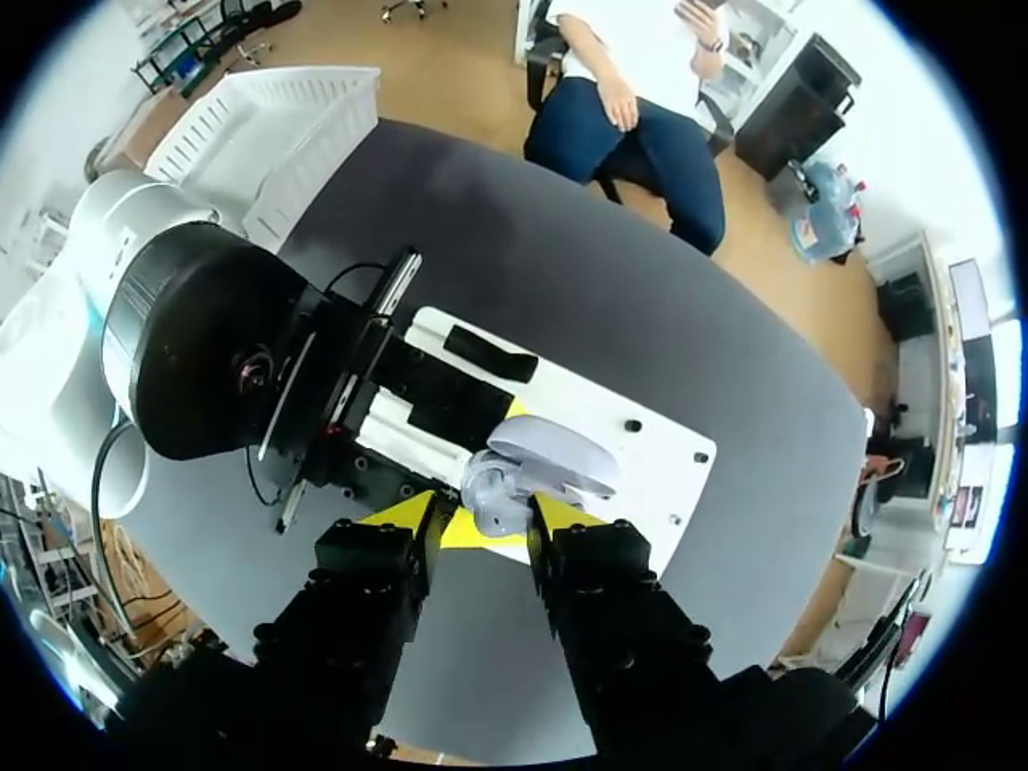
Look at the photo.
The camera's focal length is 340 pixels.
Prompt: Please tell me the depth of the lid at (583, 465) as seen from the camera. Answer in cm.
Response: About 10.2 cm

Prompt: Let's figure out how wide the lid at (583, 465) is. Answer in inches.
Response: About 0.5 in

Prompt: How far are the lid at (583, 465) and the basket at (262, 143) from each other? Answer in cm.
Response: About 52.2 cm

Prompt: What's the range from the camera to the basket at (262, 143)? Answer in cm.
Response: About 29.8 cm

